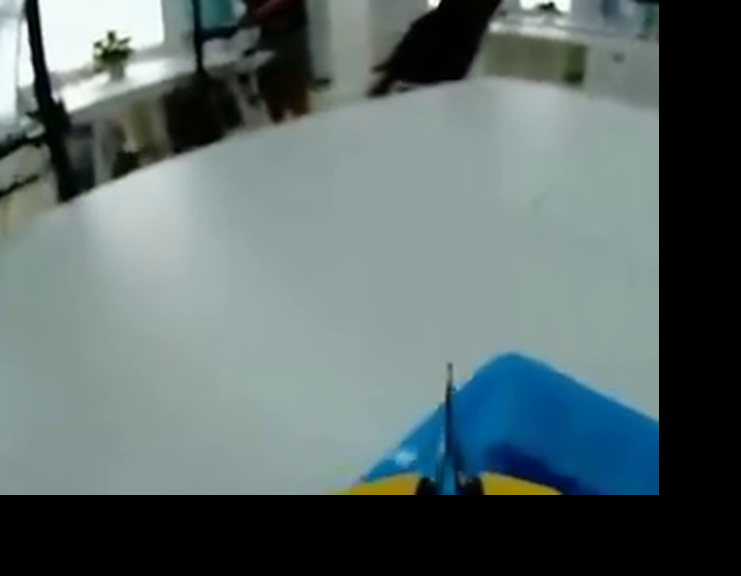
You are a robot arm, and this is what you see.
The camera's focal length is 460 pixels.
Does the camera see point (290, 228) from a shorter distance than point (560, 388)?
No.
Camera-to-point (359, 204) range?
Depth: 44.1 cm.
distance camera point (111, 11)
Close to 349.9 cm.
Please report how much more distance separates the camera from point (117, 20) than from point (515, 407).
340.3 cm behind.
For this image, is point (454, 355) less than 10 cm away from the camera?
No.
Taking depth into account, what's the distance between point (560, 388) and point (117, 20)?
My estimate is 455.6 cm.
